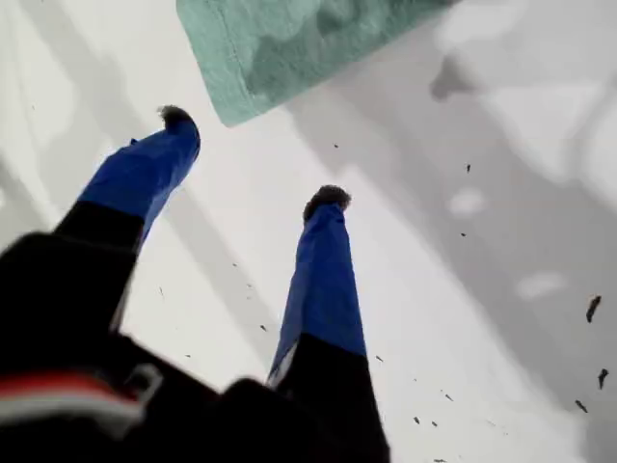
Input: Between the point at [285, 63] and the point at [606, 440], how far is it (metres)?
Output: It's about 0.19 m.
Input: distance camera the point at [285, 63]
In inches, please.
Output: About 7 in from the camera.
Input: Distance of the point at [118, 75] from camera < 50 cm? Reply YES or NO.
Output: YES
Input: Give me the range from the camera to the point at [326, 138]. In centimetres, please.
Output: 19 cm from the camera.
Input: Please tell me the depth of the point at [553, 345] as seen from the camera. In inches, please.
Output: Somewhere near 7 in.
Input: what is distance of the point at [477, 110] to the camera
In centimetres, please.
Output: It's roughly 15 cm from the lens.
